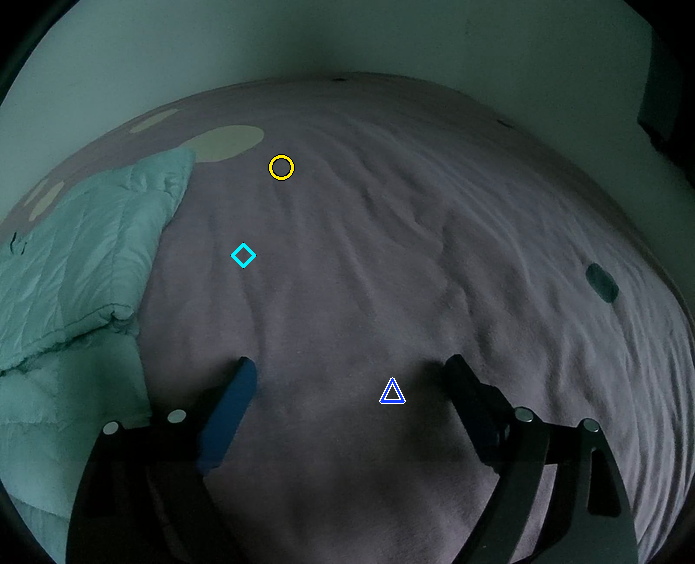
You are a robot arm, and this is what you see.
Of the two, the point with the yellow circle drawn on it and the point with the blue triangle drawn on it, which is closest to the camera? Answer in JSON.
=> {"answer": "point with the blue triangle drawn on it"}
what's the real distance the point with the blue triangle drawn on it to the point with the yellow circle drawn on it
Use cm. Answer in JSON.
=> {"answer_cm": 21.3}
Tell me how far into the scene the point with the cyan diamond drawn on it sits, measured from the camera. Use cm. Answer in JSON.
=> {"answer_cm": 15.9}
